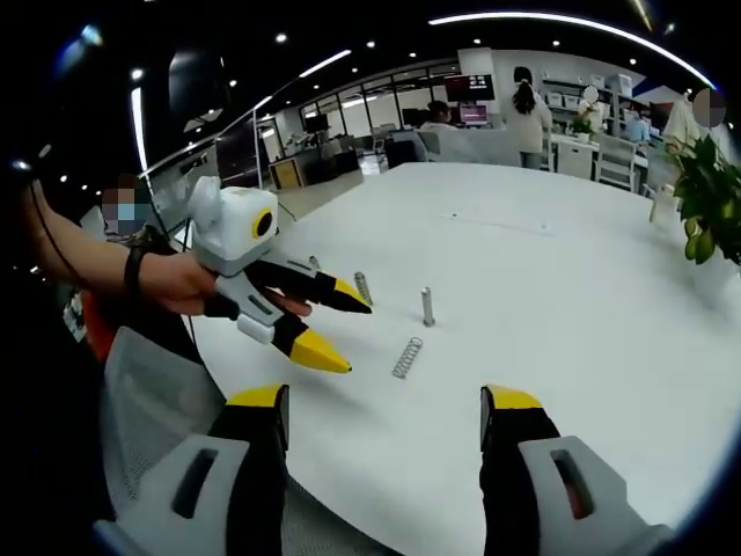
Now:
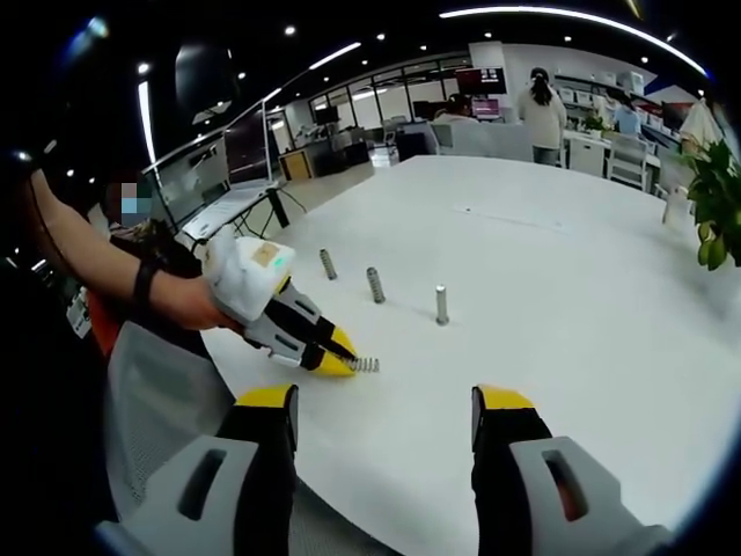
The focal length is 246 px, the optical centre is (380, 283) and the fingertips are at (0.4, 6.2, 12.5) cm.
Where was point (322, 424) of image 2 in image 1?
[315, 425]
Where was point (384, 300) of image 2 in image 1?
[372, 304]
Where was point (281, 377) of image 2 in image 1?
[272, 376]
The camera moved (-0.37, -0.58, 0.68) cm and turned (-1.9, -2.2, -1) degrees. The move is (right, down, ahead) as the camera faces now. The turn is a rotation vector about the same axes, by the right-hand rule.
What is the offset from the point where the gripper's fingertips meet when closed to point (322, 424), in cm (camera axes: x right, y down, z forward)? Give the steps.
Same point in image 1: (315, 425)
Lens distortion: too large to triangulate
Depth by eye ≈ 23.0 cm
Right of the camera ≈ -6.3 cm
Down from the camera ≈ 15.4 cm
From the fingertips = (right, down, depth) - fingertips = (-6.3, 15.4, 23.0) - (0.4, 6.2, 12.5) = (-6.7, 9.2, 10.5) cm
Between the fingers? no
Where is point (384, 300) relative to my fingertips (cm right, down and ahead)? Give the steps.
Same point in image 1: (372, 304)
Lens distortion: small
With the camera's turn undone = (372, 304) rotated by (1.9, 2.2, 1) degrees = (381, 296)
Shift in y = 296 - 300 = -4 px, too small to triangulate
Depth by eye ≈ 36.3 cm
Right of the camera = (x - centre x) * depth / focal length = (384 - 380) * 36.3 / 246 = 0.6 cm
Down from the camera = (y - centre y) * depth / focal length = (300 - 283) * 36.3 / 246 = 2.5 cm
From the fingertips = (right, down, depth) - fingertips = (0.6, 2.5, 36.3) - (0.4, 6.2, 12.5) = (0.2, -3.7, 23.8) cm
Between the fingers? no
